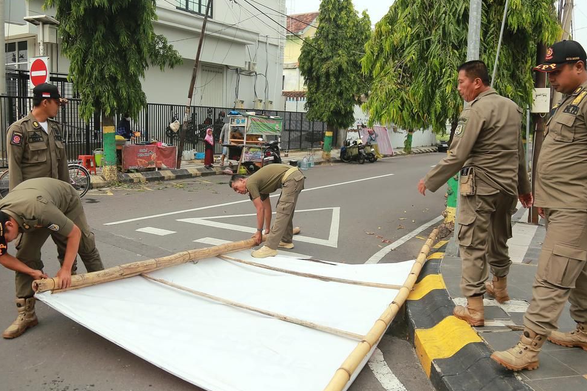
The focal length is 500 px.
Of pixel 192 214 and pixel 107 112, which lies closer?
pixel 192 214

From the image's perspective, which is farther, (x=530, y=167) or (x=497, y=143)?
(x=530, y=167)

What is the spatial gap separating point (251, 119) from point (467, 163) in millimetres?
12147

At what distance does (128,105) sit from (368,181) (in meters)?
7.23

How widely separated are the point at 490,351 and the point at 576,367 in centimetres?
50

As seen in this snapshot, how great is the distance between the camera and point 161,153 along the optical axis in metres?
14.4

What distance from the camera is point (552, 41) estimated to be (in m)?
7.21

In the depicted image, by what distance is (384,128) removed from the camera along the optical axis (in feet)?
93.9

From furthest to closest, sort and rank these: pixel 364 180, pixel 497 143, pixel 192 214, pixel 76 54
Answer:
1. pixel 364 180
2. pixel 76 54
3. pixel 192 214
4. pixel 497 143

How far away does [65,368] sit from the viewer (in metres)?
3.34

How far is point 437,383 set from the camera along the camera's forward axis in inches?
128

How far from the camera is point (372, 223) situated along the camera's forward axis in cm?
888

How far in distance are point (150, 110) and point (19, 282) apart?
14380mm

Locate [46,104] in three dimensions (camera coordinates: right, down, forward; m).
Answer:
(-2.24, -0.82, 4.42)

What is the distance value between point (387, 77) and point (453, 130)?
1.46 m

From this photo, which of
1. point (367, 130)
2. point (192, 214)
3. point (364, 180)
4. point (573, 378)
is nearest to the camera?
point (573, 378)

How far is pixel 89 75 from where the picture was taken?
1176cm

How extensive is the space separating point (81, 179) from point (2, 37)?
4.39m

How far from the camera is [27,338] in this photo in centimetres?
373

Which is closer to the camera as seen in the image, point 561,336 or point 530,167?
point 561,336

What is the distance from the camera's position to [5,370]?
130 inches

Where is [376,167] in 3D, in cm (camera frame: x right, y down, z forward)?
(344, -119, 2066)

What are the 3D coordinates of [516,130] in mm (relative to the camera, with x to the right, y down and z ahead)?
(1730, -509, 3850)
